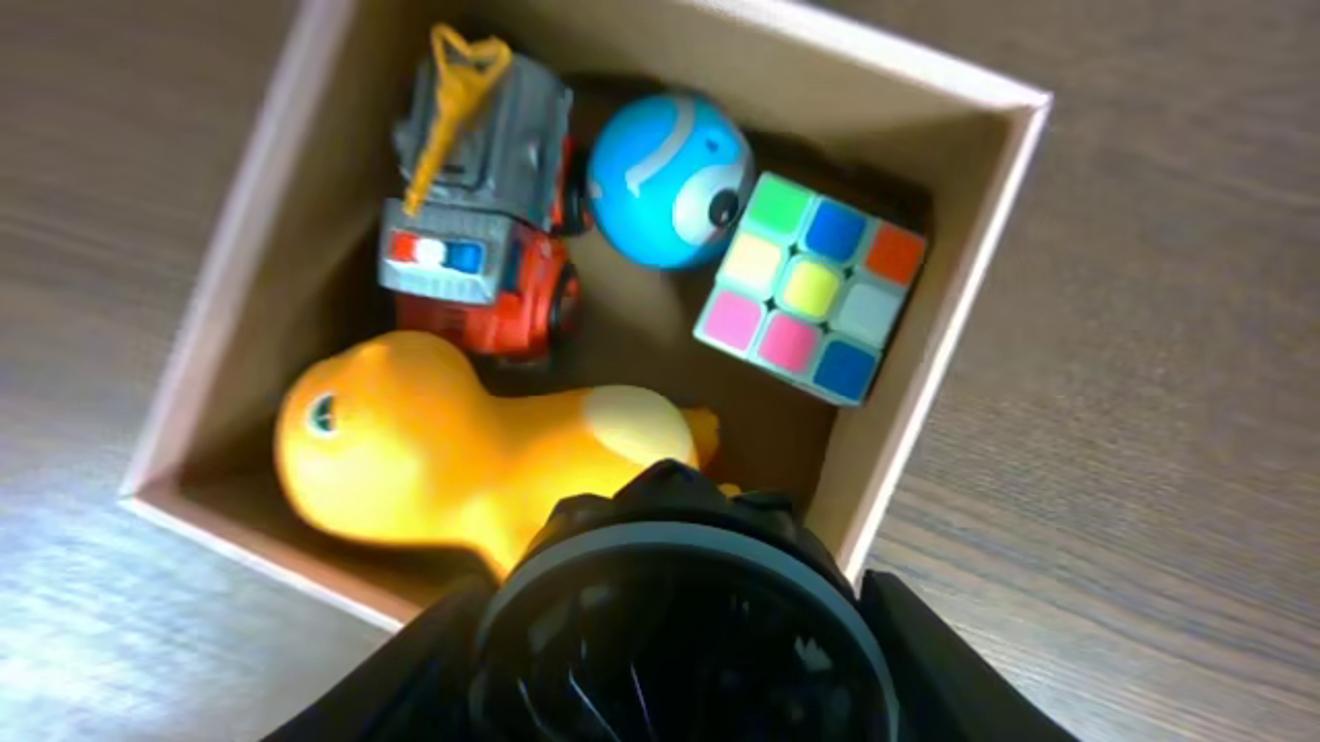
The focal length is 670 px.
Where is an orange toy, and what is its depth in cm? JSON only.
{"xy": [423, 462], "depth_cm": 18.2}
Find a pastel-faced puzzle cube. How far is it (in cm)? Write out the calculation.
Pixel: (821, 260)
Edge pixels: (726, 256), (892, 325)
Size in the image = √((892 − 726)² + (325 − 256)²) = 180 px
Real size ≈ 5.5 cm
Depth = focal length × real size ÷ size in the image = 670 × 5.5 ÷ 180 = 20.5 cm
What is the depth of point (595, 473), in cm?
19.7
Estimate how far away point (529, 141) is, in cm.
20.9
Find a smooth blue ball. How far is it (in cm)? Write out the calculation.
Pixel: (671, 172)
Edge pixels: (631, 259), (703, 99)
Size in the image = √((703 − 631)² + (259 − 99)²) = 175 px
Real size ≈ 5.5 cm
Depth = focal length × real size ÷ size in the image = 670 × 5.5 ÷ 175 = 21.1 cm
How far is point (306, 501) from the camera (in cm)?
18.4
